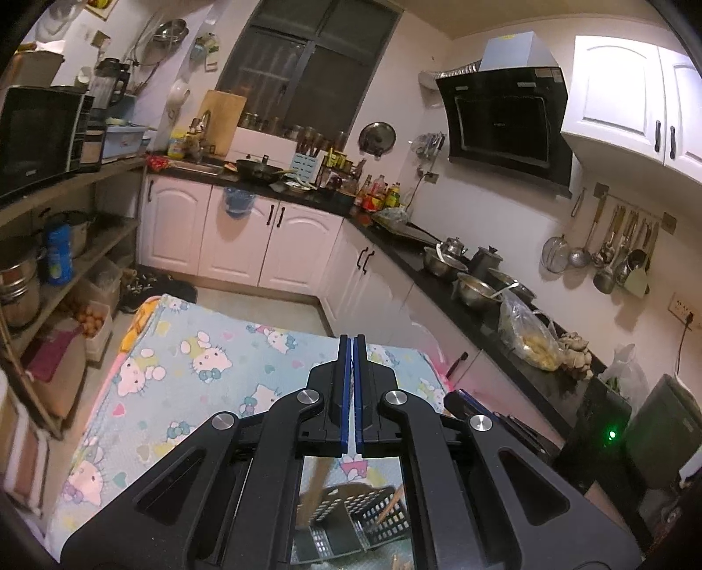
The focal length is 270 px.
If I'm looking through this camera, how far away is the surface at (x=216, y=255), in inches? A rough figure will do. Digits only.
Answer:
59
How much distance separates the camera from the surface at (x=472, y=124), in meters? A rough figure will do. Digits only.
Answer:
1.25
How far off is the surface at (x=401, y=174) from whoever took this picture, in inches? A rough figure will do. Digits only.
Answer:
84
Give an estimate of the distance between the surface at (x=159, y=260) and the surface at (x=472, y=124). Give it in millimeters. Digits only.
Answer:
2041
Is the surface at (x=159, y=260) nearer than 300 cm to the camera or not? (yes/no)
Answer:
Yes.
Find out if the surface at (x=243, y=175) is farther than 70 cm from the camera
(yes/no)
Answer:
Yes.
